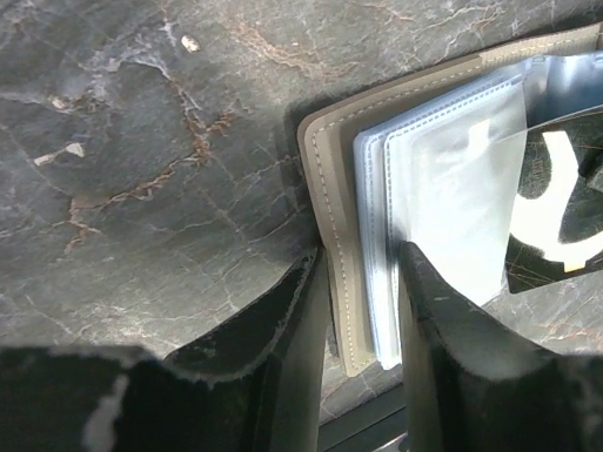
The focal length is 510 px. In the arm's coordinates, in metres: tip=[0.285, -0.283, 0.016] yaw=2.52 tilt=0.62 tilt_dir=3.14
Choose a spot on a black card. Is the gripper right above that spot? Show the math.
Black card: at (573, 202)
Going straight down, the gripper lands at: (361, 253)
Error right in the picture: about 0.079 m
Error up in the picture: about -0.002 m
Picture right, in the arm's axes = (cos(yaw), sin(yaw)) = (cos(2.52), sin(2.52)) = (-0.813, 0.582)
Picture up, in the arm's axes = (-sin(yaw), cos(yaw)) = (-0.582, -0.813)
Move = error right * picture right + error up * picture up = 0.079 * (-0.813, 0.582) + (-0.002) * (-0.582, -0.813) = (-0.063, 0.048) m
New position = tip + move = (0.285, -0.283) + (-0.063, 0.048) = (0.222, -0.235) m
Length of the move = sqrt((-0.063)^2 + 0.048^2) = 0.079 m
Lined up (within 0.02 m)? 0.079 >= 0.02, so no
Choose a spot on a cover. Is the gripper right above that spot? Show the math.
Cover: at (326, 190)
Going straight down, the gripper lands at: (361, 253)
Error right in the picture: about -0.009 m
Error up in the picture: about 0.023 m
Picture right, in the arm's axes = (cos(yaw), sin(yaw)) = (cos(2.52), sin(2.52)) = (-0.813, 0.582)
Picture up, in the arm's axes = (-sin(yaw), cos(yaw)) = (-0.582, -0.813)
Move = error right * picture right + error up * picture up = -0.009 * (-0.813, 0.582) + 0.023 * (-0.582, -0.813) = (-0.006, -0.024) m
New position = tip + move = (0.285, -0.283) + (-0.006, -0.024) = (0.279, -0.307) m
Length of the move = sqrt((-0.006)^2 + (-0.024)^2) = 0.025 m
Lined up (within 0.02 m)? 0.025 >= 0.02, so no
